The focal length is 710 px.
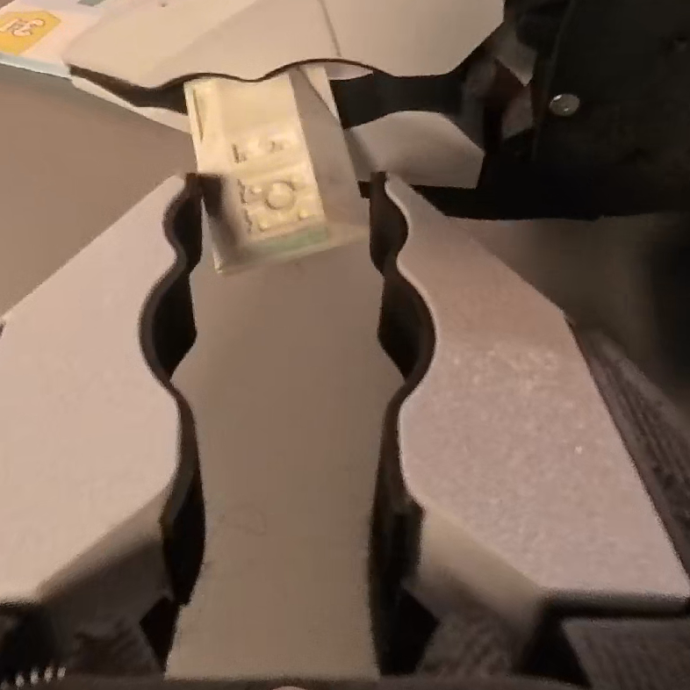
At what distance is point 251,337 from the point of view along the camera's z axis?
20.0cm

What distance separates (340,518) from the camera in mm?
171

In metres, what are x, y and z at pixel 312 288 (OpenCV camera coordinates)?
(-0.010, -0.018, 0.205)

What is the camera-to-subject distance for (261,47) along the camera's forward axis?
13.8cm

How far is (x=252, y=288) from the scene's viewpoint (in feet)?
0.68

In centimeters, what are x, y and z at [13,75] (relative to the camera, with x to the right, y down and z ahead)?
(-14.6, -11.8, 28.7)

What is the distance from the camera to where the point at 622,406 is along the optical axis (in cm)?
8.7

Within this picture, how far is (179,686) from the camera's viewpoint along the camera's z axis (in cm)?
5.6

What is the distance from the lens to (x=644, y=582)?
70 millimetres

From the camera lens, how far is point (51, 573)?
66 mm

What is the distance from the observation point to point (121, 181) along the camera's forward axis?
9.51 inches
